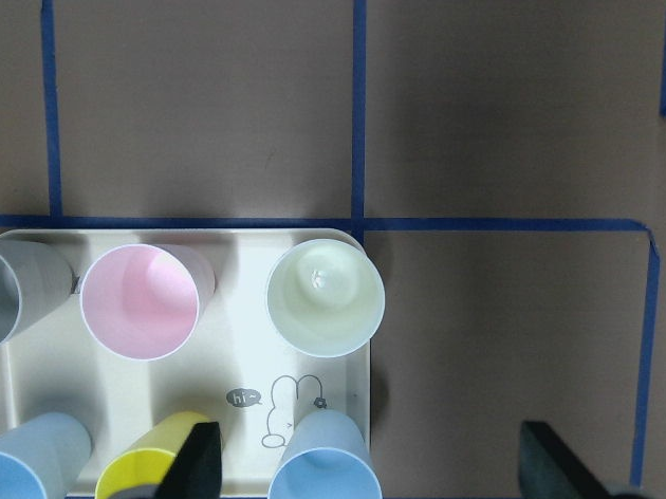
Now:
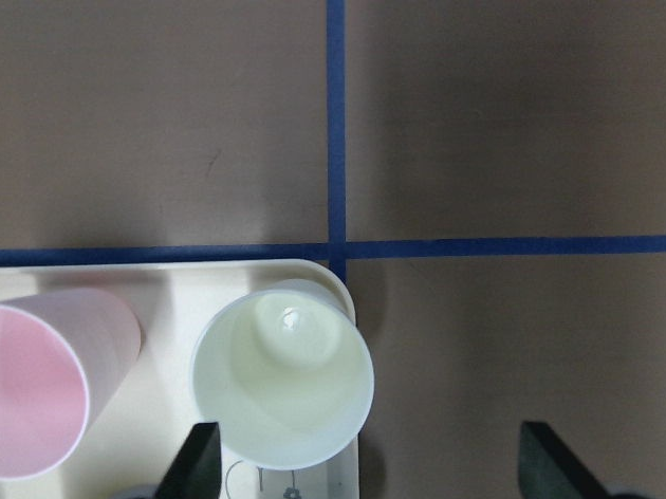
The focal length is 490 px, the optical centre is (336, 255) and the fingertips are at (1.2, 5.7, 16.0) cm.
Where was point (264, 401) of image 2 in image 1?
[306, 322]
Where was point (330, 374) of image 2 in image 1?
[351, 311]
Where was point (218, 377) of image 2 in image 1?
[279, 303]
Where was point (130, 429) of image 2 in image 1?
[203, 350]
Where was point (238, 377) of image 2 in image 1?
[290, 307]
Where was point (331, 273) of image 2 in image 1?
[353, 238]
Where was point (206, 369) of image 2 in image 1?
[273, 296]
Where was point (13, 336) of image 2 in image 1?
[132, 272]
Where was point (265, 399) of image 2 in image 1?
[307, 321]
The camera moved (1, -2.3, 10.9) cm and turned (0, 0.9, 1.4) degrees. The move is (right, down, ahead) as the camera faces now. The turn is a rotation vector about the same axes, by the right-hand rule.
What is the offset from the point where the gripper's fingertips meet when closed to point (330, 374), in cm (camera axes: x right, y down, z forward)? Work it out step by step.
In image 1: (351, 311)
Lens distortion: small
Corrected for the turn = (351, 311) rotated by (0, -0.9, -1.4) degrees = (345, 311)
Shift in y = 311 - 374 = -63 px
Pixels from centre = 311 - 255 = 56 px
Depth = (focal length * move down - pixels from centre * move ahead) / shift = (490 * (-2.3) - 56 * 10.9) / (-63) = (-1127 - 610.4) / (-63) = -1737.4 / (-63) = 27.6 cm
Right of the camera = (x - centre x) * depth / focal length = (330 - 336) * 27.6 / 490 = -0.3 cm
Down from the camera = (y - centre y) * depth / focal length = (374 - 255) * 27.6 / 490 = 6.7 cm
From the fingertips = (right, down, depth) - fingertips = (-0.3, 6.7, 27.6) - (1.2, 5.7, 16.0) = (-1.5, 1.0, 11.6) cm
Between the fingers? no
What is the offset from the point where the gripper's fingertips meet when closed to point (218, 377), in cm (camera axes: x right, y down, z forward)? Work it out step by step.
In image 1: (279, 303)
Lens distortion: small
Corrected for the turn = (279, 303) rotated by (0, -0.9, -1.4) degrees = (272, 305)
Shift in y = 305 - 377 = -72 px
Pixels from centre = 305 - 255 = 50 px
Depth = (focal length * move down - pixels from centre * move ahead) / shift = (490 * (-2.3) - 50 * 10.9) / (-72) = (-1127 - 545) / (-72) = -1672 / (-72) = 23.2 cm
Right of the camera = (x - centre x) * depth / focal length = (218 - 336) * 23.2 / 490 = -5.6 cm
Down from the camera = (y - centre y) * depth / focal length = (377 - 255) * 23.2 / 490 = 5.8 cm
From the fingertips = (right, down, depth) - fingertips = (-5.6, 5.8, 23.2) - (1.2, 5.7, 16.0) = (-6.8, 0.1, 7.2) cm
Between the fingers? no
